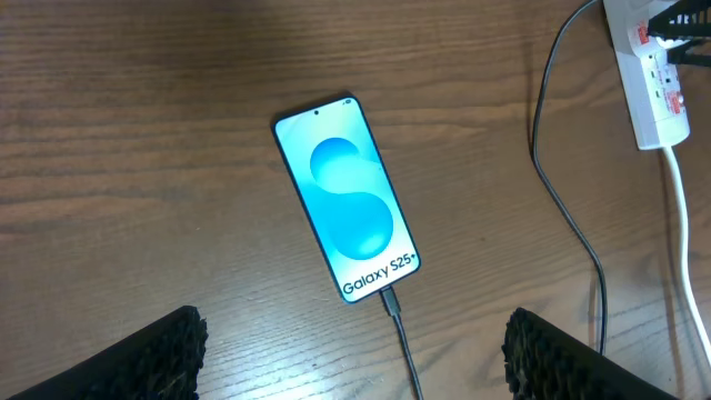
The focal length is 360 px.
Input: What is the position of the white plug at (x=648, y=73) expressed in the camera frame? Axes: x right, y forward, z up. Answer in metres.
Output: (0.314, 0.387, 0.137)
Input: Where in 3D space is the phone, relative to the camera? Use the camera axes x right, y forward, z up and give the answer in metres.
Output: (-0.028, 0.287, 0.054)
